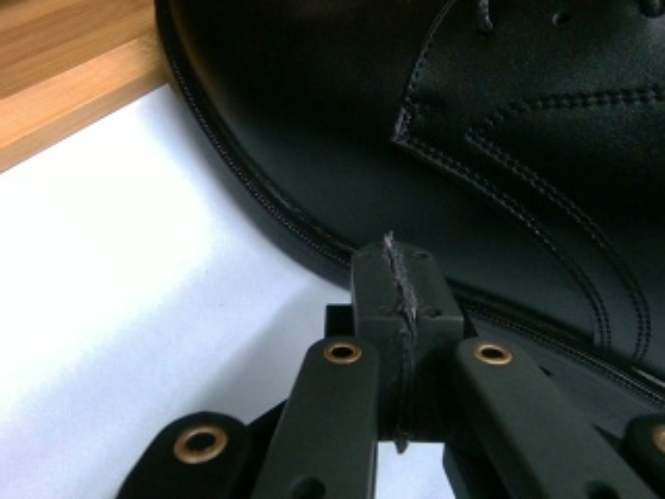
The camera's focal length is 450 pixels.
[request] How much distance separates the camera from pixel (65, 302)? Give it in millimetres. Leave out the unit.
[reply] 144
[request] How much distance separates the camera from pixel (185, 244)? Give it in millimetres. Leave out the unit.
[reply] 160
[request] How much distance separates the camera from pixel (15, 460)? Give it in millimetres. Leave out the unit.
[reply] 121
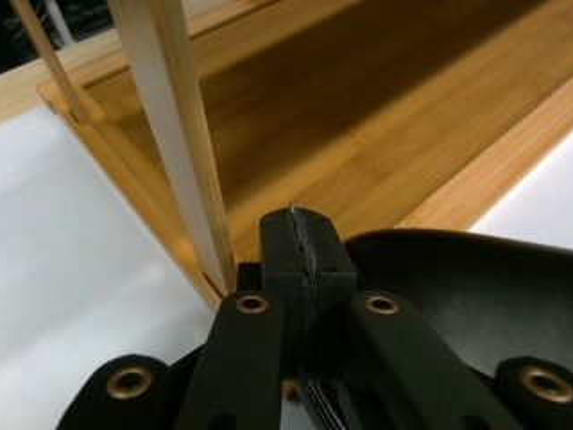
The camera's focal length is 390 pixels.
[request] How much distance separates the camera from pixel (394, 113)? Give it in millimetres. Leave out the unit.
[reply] 214
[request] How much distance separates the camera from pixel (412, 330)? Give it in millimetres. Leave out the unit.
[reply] 66
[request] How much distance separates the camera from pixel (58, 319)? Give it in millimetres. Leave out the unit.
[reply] 151
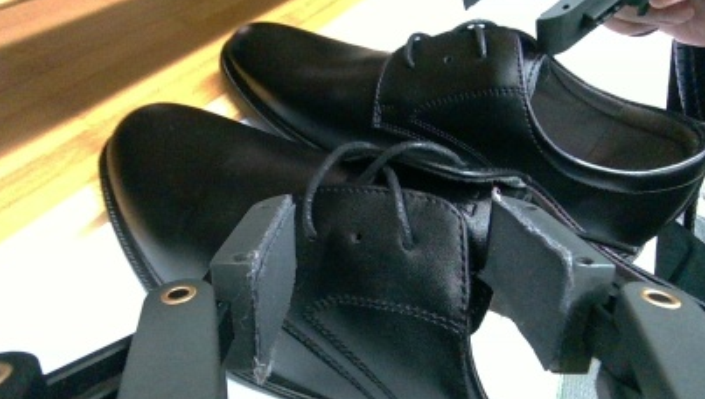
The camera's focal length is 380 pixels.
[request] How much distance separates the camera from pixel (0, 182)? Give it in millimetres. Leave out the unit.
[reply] 207
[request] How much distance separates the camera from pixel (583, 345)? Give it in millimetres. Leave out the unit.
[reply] 71
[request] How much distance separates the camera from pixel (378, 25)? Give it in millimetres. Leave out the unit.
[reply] 362
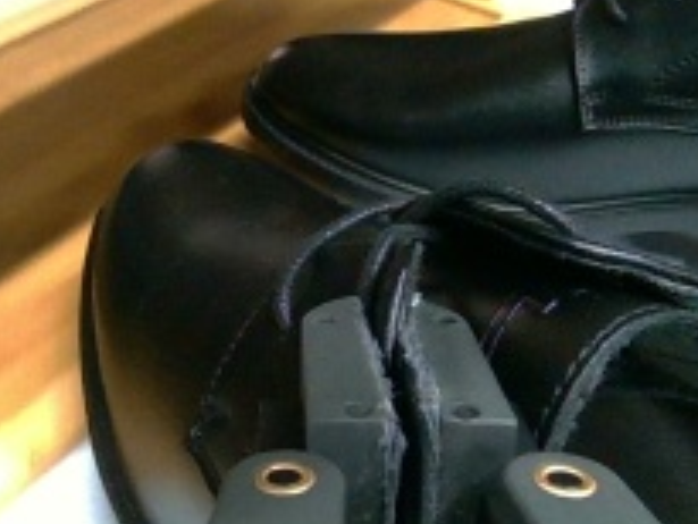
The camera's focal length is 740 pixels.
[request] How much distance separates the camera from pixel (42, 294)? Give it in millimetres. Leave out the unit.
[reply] 271
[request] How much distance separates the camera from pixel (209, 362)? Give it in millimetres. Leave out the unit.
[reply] 160
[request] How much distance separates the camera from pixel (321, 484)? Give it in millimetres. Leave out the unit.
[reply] 69
